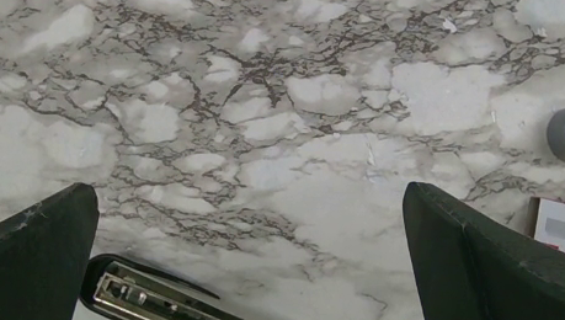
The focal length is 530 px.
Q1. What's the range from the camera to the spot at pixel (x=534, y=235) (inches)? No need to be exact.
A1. Close to 11 in.

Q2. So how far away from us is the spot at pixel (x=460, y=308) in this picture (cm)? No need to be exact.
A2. That's 11 cm.

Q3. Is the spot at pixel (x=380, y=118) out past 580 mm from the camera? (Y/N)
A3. N.

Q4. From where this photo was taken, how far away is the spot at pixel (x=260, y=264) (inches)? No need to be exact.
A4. 11 in from the camera.

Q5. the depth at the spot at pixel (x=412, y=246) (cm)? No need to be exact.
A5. The depth is 15 cm.

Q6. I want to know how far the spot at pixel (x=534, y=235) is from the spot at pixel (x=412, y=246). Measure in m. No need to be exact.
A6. My estimate is 0.17 m.

